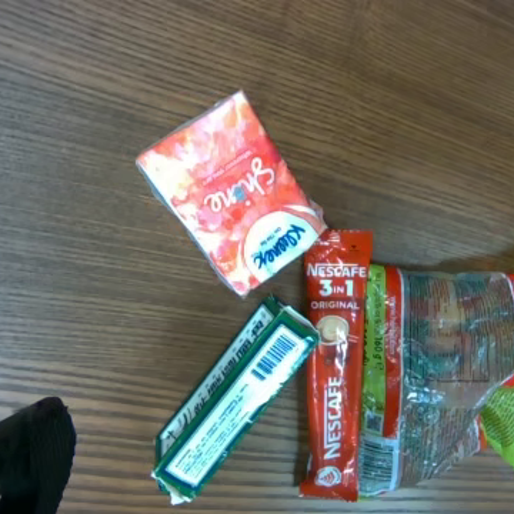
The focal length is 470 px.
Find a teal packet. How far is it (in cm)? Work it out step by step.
Pixel: (273, 343)
Opposite edges: (160, 486), (298, 313)
Size in the image = √((298 − 160)² + (486 − 313)²) = 221 px
True size ≈ 9.9 cm
Depth = focal length × true size ÷ size in the image = 470 × 9.9 ÷ 221 = 21.1 cm
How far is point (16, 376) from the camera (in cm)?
20.7
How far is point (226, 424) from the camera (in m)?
0.210
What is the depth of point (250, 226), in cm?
19.7
